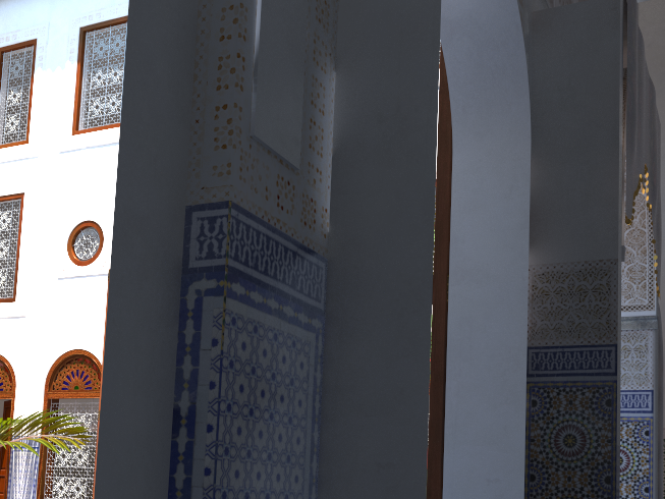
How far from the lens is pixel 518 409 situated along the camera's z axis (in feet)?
6.30

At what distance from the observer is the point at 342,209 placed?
1.49 meters

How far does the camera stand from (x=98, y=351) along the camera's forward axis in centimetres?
709

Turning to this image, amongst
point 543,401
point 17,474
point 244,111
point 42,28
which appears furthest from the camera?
point 42,28

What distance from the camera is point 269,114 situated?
1.32 metres

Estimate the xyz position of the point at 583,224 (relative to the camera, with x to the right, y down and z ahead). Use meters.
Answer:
(0.77, -0.07, 2.81)

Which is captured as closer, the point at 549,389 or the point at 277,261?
the point at 277,261

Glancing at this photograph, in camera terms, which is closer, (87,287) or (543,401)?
(543,401)

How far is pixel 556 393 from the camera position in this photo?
2.70 meters

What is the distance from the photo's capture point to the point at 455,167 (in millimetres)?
2139

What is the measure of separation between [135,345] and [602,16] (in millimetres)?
2312

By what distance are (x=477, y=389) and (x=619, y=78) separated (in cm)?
135

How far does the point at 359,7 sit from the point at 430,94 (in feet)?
0.70

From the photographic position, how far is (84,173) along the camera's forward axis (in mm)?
7632

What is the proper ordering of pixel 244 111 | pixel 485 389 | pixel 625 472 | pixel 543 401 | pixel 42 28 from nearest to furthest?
1. pixel 244 111
2. pixel 485 389
3. pixel 543 401
4. pixel 625 472
5. pixel 42 28

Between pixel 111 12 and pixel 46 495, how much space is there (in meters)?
4.11

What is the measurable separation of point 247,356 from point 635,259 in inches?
113

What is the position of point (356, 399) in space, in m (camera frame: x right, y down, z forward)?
(0.04, 0.23, 1.39)

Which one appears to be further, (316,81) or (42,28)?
(42,28)

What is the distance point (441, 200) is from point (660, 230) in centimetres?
170

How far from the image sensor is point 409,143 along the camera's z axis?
4.81 feet

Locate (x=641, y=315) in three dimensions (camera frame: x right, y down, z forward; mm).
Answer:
(1251, 271, 3680)

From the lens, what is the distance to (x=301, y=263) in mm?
1388
